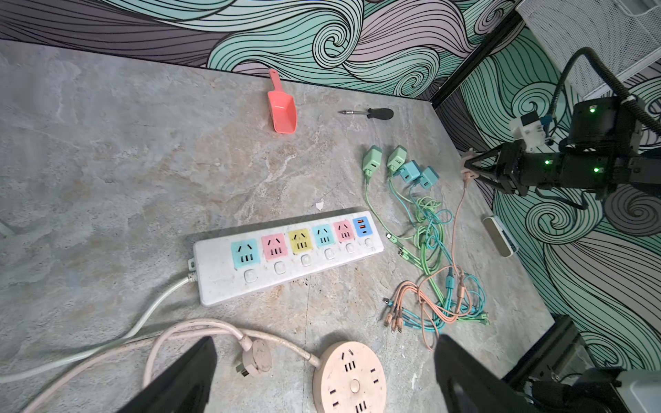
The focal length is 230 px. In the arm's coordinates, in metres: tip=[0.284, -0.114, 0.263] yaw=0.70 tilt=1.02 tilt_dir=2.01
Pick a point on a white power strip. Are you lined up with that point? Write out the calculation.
White power strip: at (244, 263)
Where the gripper would land if lowered vertically: (251, 349)
Offset right in the picture ≈ -0.022 m
Offset up in the picture ≈ 0.097 m
Picture right, in the arm's axes = (cos(yaw), sin(yaw)) = (cos(0.70), sin(0.70)) = (0.765, 0.644)
Picture up, in the arm's axes = (-sin(yaw), cos(yaw)) = (-0.644, 0.765)
Move = offset right × picture right + offset up × picture up = -0.022 × (0.765, 0.644) + 0.097 × (-0.644, 0.765) = (-0.079, 0.060) m
Goal = tip + move = (0.284, -0.114) + (-0.079, 0.060) = (0.205, -0.054) m
Distance to move = √((-0.079)² + 0.060²) = 0.099 m
Lined up (within 0.02 m)? 0.099 ≥ 0.02, so no
